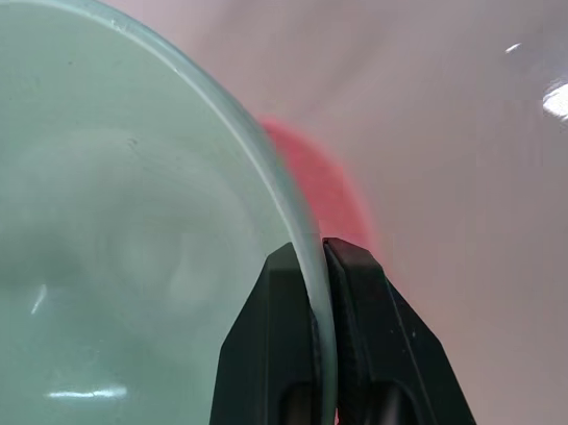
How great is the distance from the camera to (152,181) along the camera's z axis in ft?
0.393

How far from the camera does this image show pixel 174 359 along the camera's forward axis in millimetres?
131

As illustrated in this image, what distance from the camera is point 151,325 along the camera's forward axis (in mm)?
134

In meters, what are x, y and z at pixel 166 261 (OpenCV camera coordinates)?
(-0.037, 0.016, 0.129)

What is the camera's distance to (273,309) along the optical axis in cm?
6.6

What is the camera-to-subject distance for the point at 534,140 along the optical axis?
0.576 feet

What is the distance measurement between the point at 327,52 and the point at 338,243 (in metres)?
0.175

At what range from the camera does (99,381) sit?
136 millimetres

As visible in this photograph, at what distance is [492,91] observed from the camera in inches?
7.36

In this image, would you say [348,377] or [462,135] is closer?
[348,377]

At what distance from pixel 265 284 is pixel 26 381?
0.118 meters

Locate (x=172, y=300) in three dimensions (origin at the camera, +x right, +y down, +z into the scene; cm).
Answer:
(-3.6, 2.8, 13.0)

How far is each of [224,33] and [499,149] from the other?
18.3 centimetres

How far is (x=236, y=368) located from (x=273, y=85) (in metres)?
0.205

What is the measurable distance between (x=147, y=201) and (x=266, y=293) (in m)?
0.069

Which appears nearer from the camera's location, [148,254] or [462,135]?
[148,254]

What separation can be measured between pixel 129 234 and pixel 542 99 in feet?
0.576

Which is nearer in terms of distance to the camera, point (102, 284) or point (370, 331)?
point (370, 331)

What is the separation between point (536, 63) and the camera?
0.180 metres

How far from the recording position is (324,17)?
0.769ft

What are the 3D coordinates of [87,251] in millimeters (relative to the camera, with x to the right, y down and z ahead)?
(-65, 13, 134)

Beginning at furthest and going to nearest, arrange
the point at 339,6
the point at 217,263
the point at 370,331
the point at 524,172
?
the point at 339,6 → the point at 524,172 → the point at 217,263 → the point at 370,331

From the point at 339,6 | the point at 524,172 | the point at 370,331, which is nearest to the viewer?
the point at 370,331
